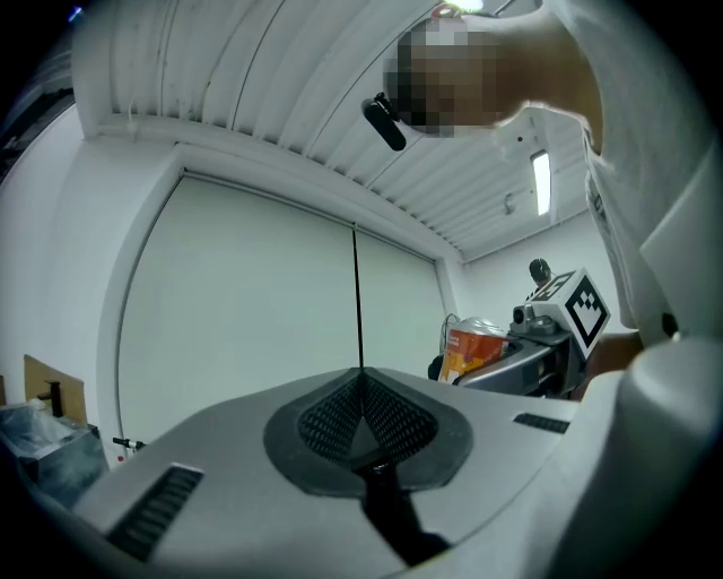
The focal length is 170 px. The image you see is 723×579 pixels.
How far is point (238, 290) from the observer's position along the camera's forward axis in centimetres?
101.0

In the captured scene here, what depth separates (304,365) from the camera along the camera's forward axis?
1.143 meters

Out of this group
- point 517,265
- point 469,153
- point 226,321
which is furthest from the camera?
point 517,265

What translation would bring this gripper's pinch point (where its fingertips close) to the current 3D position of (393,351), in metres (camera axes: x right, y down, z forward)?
(0.307, 0.586, 1.573)

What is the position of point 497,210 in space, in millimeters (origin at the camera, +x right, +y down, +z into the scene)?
(1996, -1164, 2015)

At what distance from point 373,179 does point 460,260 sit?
241.0 centimetres

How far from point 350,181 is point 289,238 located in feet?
2.958

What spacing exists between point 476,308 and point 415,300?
1.655 metres

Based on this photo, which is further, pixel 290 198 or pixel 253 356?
pixel 290 198

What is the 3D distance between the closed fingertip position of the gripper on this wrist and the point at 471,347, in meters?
0.103

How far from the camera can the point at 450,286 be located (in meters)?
2.573

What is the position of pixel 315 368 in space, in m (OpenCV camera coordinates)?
(-0.354, 0.591, 1.185)

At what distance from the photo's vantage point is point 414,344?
1.904m

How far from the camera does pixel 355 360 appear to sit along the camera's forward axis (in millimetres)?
1405

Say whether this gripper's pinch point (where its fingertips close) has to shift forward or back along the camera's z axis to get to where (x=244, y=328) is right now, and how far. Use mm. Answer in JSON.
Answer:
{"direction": "forward", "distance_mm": 862}

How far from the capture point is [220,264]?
96.8 cm

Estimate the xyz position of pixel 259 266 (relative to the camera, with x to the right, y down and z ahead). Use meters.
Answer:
(-0.765, -0.169, 1.139)

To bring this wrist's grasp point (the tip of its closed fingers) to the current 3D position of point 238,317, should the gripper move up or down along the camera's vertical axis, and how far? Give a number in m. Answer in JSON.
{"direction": "down", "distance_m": 0.131}

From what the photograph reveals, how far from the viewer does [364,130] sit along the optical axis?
3.760 ft

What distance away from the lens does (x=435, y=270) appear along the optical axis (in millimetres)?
2757

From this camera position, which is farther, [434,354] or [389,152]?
[434,354]

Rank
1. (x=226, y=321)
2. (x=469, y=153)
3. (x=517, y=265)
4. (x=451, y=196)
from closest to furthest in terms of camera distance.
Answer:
(x=226, y=321) < (x=469, y=153) < (x=451, y=196) < (x=517, y=265)

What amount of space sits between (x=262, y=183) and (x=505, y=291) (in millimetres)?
3803

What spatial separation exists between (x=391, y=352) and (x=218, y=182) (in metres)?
2.239

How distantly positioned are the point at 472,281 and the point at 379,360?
2629mm

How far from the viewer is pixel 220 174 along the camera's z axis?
1024mm

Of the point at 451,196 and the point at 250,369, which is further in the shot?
the point at 451,196
